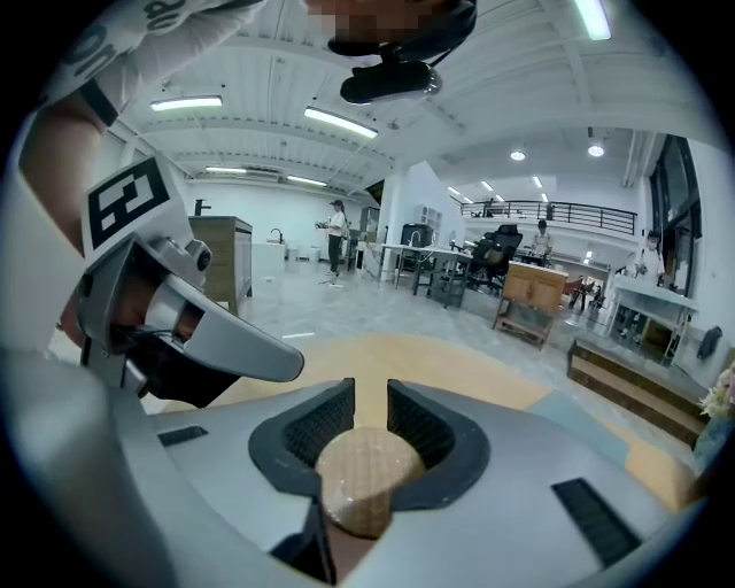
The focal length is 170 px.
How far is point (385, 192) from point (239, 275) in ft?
13.315

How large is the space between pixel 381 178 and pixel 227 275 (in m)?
4.387

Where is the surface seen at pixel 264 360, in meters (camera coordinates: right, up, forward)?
(-0.069, -0.042, 0.097)

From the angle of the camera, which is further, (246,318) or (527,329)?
(527,329)

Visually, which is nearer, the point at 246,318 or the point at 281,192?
the point at 246,318

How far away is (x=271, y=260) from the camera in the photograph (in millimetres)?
2405

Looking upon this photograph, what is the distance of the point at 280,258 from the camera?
98.04 inches

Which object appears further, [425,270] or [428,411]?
[425,270]

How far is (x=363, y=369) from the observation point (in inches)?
9.03

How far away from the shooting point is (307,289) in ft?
7.447

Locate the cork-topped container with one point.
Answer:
(365,481)

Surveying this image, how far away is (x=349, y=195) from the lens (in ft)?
16.576

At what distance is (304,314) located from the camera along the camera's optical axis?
1.505 meters

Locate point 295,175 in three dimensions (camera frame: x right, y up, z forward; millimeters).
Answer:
(-2203, 3457, 4198)

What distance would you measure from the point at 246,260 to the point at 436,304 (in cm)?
236.2

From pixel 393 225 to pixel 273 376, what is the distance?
12.736ft

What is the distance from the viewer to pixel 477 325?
1.758 m

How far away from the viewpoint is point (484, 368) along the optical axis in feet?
0.804
